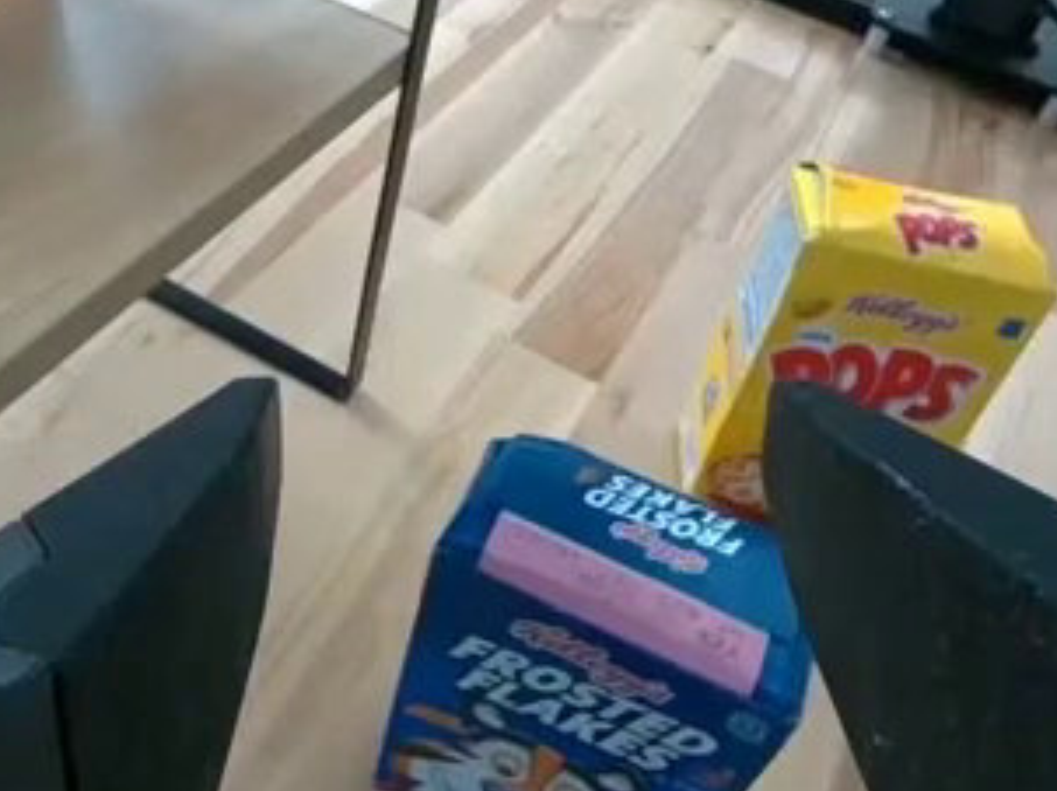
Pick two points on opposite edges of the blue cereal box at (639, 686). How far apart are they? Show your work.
Physical span: about 7.4 cm
Opposite edges: (418, 627), (790, 727)
Span in pixels = sqrt((790 - 418)^2 + (727 - 627)^2) = 385 px
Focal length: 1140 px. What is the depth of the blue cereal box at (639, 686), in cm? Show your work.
Depth = focal length * physical span / span in pixels = 1140 * 7.4 / 385 = 21.9 cm
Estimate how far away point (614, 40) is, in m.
0.64
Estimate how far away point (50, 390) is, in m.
0.38
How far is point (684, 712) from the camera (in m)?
0.21
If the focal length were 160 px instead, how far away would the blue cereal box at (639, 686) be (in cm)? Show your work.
Depth = focal length * physical span / span in pixels = 160 * 7.4 / 385 = 3.1 cm
